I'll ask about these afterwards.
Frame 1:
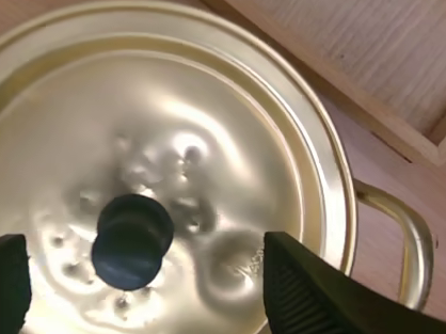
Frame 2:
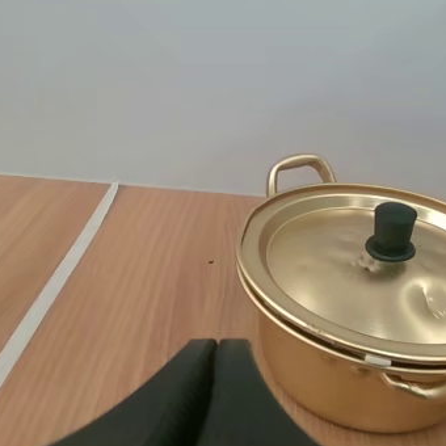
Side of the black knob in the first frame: left.
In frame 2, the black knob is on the right.
